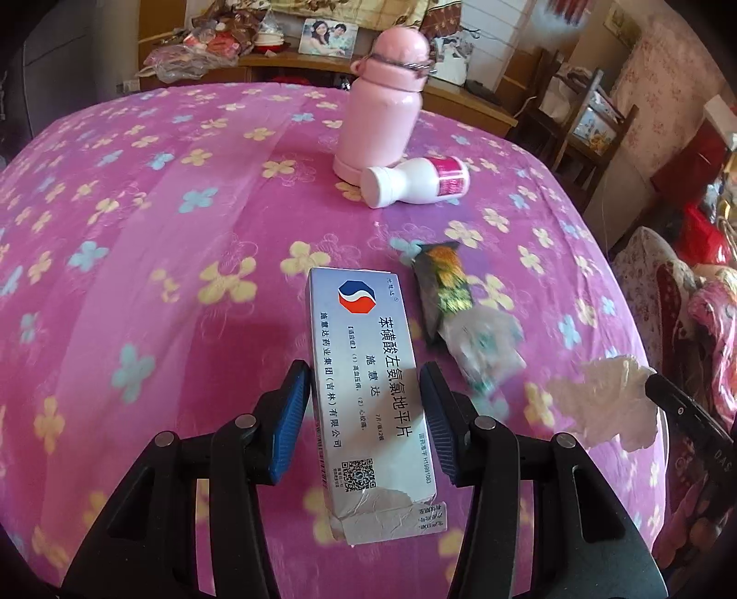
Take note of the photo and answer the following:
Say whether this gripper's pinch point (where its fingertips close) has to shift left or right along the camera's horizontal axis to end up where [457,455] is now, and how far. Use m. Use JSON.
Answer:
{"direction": "right", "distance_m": 0.026}

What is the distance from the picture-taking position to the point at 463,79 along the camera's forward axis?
42.94 inches

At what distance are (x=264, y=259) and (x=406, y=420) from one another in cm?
15.1

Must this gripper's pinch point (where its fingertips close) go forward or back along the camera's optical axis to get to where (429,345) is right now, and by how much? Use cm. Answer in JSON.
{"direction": "forward", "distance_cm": 5.9}

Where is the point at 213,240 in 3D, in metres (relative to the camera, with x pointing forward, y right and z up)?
(0.196, -0.119, 0.048)

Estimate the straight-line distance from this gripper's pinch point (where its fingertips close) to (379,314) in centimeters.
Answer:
3.0

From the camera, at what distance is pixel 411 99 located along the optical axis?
20.0 centimetres

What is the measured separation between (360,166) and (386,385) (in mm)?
212

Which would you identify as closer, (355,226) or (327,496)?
(327,496)

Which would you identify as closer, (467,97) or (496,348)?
(496,348)

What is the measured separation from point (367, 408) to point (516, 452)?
6.0cm

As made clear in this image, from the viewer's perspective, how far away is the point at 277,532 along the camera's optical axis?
0.105 metres

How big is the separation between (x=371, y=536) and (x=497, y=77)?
180.6 cm

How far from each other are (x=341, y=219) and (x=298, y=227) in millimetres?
39

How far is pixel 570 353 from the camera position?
0.219 meters

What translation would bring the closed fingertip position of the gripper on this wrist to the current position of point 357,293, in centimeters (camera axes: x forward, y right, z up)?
(0.1, -0.3, 3.8)

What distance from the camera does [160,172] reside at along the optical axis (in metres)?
0.230

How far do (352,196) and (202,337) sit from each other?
18.6cm

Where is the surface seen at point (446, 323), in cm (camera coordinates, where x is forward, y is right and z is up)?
(17.3, 5.1, -1.4)

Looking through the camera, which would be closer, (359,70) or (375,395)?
(375,395)

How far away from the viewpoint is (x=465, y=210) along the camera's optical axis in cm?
29.8

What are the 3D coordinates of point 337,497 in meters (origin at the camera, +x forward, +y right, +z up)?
(0.084, -0.010, -0.071)

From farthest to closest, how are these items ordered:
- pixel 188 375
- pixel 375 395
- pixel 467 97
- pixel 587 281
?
pixel 467 97 > pixel 587 281 > pixel 188 375 > pixel 375 395

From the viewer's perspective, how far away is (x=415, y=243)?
0.802 feet

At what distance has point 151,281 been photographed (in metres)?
0.164

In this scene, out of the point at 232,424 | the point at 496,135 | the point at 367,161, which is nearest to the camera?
the point at 232,424

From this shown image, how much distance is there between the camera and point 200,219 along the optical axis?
205 mm
